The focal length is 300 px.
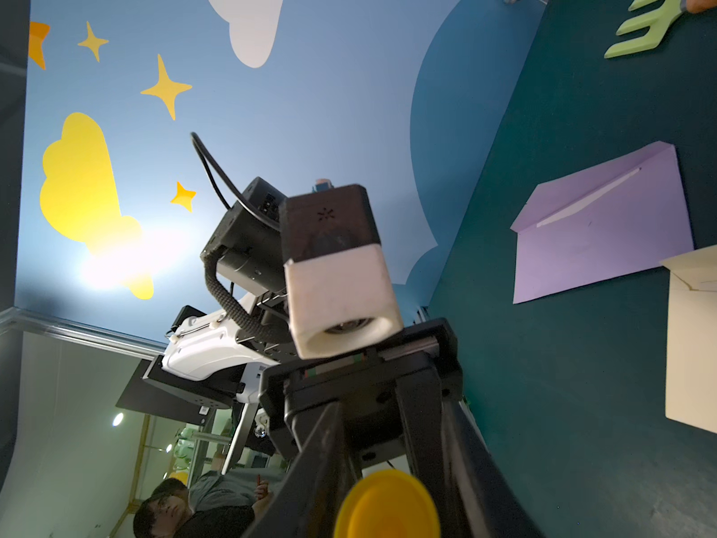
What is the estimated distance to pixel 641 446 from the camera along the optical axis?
231mm

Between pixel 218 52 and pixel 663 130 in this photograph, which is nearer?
pixel 663 130

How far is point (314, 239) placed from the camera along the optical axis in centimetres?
9.9

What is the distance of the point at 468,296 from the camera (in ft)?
1.832

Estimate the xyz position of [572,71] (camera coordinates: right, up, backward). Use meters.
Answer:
(0.331, 0.284, -0.422)

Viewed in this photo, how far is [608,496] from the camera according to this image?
0.811 feet

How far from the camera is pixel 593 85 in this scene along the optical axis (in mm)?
374

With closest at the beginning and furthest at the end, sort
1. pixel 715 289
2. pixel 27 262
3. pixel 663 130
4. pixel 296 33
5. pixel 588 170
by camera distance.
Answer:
pixel 715 289 → pixel 663 130 → pixel 588 170 → pixel 296 33 → pixel 27 262

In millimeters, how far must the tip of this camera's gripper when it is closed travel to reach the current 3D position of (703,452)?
255

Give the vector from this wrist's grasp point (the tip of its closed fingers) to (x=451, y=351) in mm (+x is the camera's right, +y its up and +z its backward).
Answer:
(33, 7, -53)

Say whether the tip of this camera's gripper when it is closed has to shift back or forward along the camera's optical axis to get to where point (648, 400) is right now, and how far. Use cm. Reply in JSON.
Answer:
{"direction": "forward", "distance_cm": 13.6}

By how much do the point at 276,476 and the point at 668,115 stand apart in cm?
198.2

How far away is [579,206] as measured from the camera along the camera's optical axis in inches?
13.65

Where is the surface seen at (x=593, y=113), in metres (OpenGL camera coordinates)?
(0.312, 0.191, -0.362)

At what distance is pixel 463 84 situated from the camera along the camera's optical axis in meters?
0.603

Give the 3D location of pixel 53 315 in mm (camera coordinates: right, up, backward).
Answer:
(-698, -98, -765)

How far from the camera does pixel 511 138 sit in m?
0.557

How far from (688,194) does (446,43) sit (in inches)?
20.55

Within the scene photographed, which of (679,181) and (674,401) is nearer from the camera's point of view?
(674,401)

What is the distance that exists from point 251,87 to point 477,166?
19.87 inches

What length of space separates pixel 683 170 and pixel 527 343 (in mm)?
233

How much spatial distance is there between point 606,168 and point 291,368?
14.98 inches

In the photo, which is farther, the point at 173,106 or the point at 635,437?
the point at 173,106

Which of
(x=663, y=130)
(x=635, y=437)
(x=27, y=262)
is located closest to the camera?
(x=635, y=437)

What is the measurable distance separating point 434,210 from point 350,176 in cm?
20.7

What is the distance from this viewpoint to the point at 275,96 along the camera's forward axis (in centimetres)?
61.8

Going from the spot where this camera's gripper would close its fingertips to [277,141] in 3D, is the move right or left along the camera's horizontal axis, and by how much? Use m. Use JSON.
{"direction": "left", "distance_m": 0.183}
